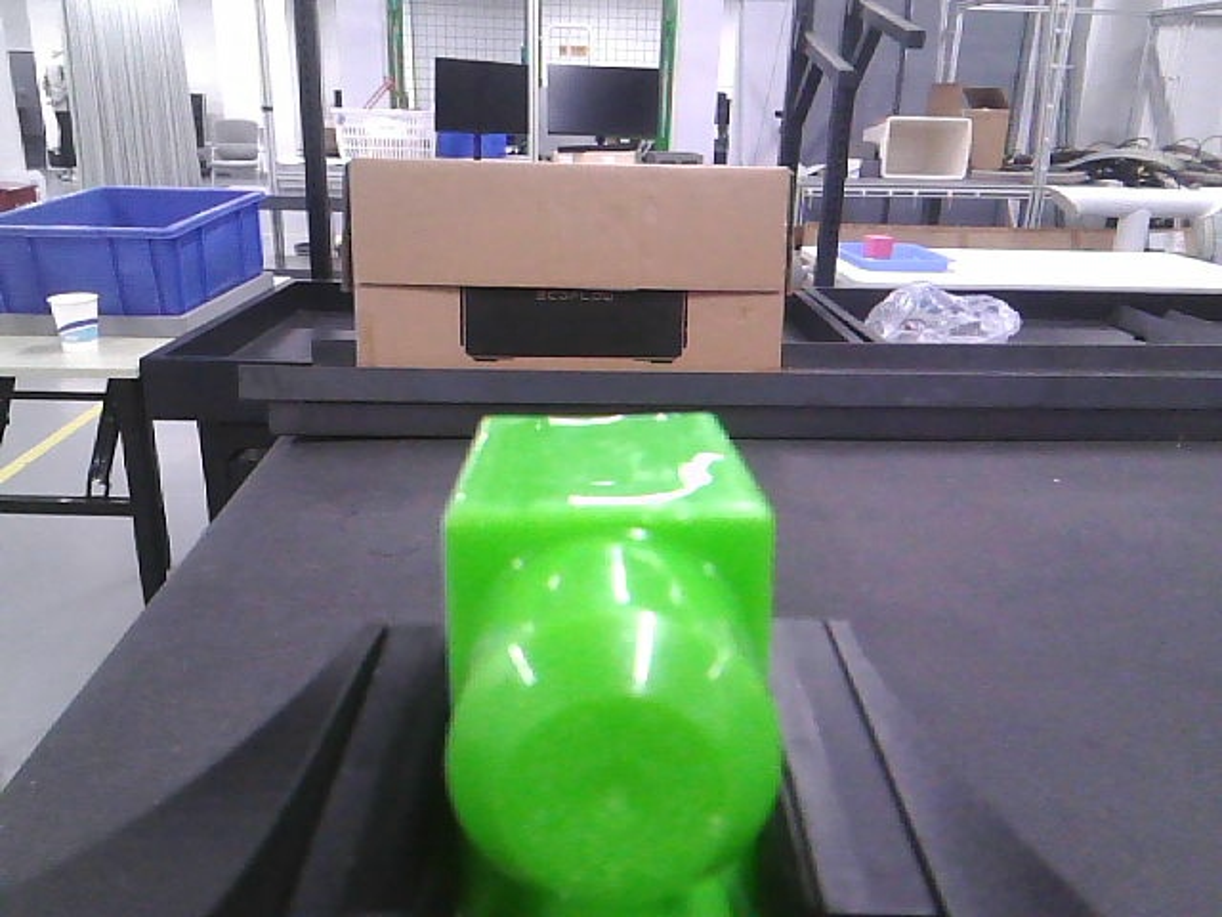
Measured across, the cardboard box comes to 0.204 m.
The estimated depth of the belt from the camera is 0.735 m.
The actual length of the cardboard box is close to 0.440 m.
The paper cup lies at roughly 1.342 m from the camera.
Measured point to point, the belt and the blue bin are 1.244 m apart.
